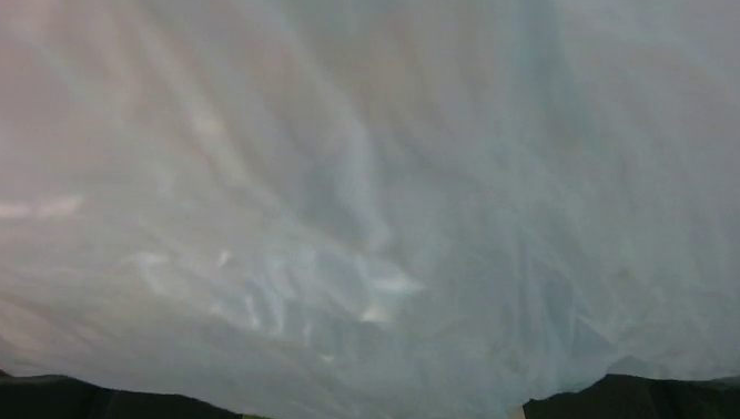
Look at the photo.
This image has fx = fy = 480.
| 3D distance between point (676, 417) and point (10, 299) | 10.3 cm |
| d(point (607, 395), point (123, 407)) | 7.0 cm |
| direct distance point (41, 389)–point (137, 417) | 1.9 cm |
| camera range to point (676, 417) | 5.5 cm |
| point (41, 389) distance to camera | 5.5 cm |
